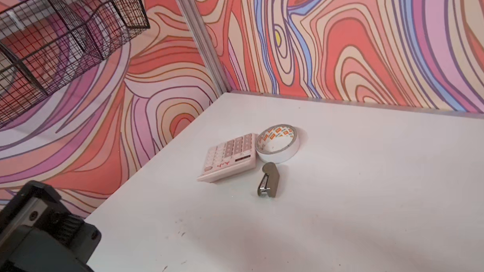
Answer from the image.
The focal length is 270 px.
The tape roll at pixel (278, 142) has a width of 3.5 inches.
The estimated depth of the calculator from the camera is 21.8 inches.
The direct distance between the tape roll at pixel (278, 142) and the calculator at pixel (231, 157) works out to 4.0 inches.
